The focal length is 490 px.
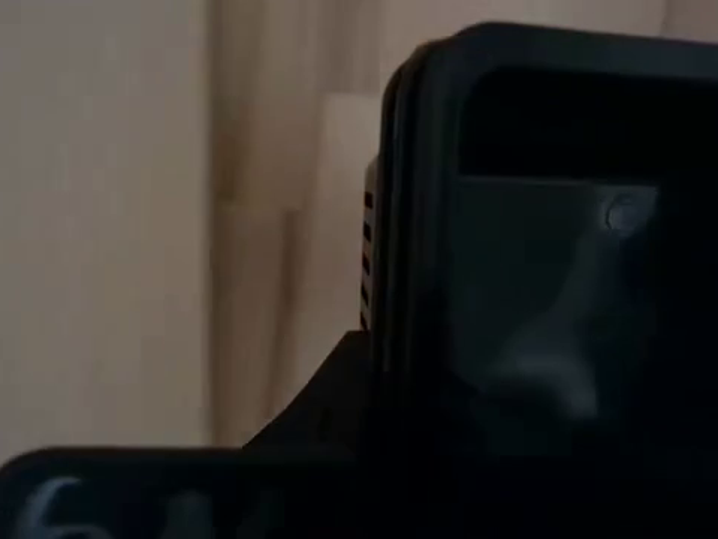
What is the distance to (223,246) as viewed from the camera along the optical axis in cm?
19.8

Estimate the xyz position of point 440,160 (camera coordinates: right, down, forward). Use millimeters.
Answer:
(12, -17, 76)

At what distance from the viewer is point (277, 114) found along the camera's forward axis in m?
0.192

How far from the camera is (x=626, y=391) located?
0.167m

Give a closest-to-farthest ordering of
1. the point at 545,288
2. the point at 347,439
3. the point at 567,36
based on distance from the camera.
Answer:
the point at 347,439, the point at 567,36, the point at 545,288

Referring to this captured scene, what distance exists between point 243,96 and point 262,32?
0.084ft

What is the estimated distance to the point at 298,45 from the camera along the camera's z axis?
0.189 m

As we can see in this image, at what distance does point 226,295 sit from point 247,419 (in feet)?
0.183

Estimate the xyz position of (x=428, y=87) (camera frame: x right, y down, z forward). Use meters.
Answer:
(0.011, -0.028, 0.076)

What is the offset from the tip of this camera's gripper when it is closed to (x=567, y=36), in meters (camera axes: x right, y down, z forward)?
(0.030, -0.059, -0.028)

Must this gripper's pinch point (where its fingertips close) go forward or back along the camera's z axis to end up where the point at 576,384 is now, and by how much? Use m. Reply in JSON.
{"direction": "forward", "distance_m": 0.058}

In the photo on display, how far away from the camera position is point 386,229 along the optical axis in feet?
0.258

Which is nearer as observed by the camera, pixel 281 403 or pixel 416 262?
pixel 416 262

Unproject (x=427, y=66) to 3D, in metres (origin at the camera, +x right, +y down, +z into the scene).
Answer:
(0.011, -0.032, 0.076)

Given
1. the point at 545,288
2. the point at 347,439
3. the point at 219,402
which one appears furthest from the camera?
the point at 219,402

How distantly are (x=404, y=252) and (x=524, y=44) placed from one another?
0.129ft

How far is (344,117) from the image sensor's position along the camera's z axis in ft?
0.637

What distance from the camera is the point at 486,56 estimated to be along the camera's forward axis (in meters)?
0.078

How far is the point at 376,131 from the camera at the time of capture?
0.196 meters

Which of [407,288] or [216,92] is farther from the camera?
[216,92]

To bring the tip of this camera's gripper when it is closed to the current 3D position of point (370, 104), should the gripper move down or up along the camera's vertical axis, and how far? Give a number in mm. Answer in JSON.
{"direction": "up", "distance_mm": 86}

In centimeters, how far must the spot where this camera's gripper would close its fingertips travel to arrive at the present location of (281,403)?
11.4

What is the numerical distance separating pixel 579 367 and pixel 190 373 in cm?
14.3

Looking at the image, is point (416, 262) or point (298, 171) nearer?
point (416, 262)

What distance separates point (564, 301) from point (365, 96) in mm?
107

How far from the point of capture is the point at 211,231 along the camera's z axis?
0.196m
